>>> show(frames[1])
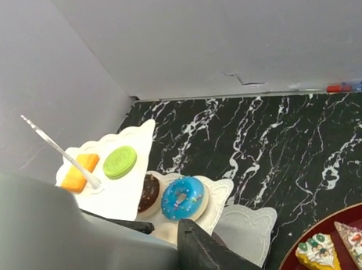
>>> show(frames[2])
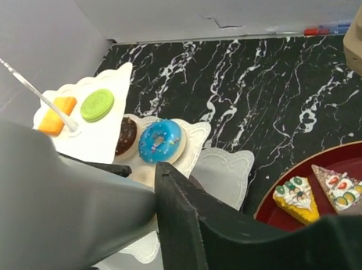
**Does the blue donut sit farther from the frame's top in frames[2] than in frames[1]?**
no

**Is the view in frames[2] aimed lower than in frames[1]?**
yes

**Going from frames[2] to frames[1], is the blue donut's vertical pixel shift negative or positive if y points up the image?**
negative

